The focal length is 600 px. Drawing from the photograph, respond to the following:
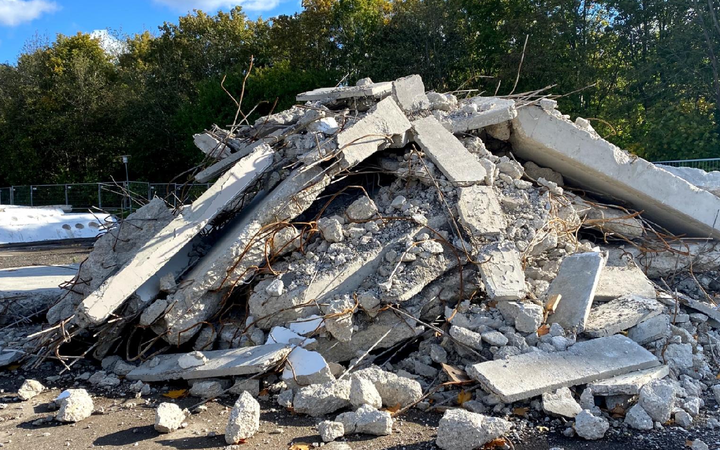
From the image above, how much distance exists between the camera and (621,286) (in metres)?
5.45

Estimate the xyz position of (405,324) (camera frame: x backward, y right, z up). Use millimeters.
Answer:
(-4658, 354, -777)

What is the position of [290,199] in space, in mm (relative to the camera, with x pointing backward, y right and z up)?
(-5061, -588, 214)

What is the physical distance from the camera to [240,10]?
28.4 meters

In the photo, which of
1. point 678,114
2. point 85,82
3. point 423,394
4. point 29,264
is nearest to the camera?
point 423,394

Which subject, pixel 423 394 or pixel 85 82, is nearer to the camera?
pixel 423 394

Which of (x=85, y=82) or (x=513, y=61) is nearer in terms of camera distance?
(x=513, y=61)

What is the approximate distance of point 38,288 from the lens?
680 centimetres

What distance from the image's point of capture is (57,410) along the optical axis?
4202 mm

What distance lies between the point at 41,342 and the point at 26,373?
0.33 m

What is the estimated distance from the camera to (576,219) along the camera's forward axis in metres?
5.98

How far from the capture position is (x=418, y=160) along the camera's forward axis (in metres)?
5.63

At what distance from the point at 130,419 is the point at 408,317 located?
2.13 m

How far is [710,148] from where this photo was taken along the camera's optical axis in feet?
52.5

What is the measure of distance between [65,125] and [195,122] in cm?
1155

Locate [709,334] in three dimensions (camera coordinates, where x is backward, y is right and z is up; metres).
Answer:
(-4.96, 2.87, -0.90)

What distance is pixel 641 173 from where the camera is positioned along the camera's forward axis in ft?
20.8

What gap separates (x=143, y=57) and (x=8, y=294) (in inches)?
1121

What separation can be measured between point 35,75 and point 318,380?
31.9 m

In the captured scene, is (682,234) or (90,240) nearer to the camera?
(682,234)

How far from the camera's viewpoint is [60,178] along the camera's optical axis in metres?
29.0

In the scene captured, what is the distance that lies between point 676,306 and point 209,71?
2438 centimetres

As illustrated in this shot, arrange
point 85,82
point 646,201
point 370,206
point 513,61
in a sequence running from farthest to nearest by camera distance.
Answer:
point 85,82, point 513,61, point 646,201, point 370,206
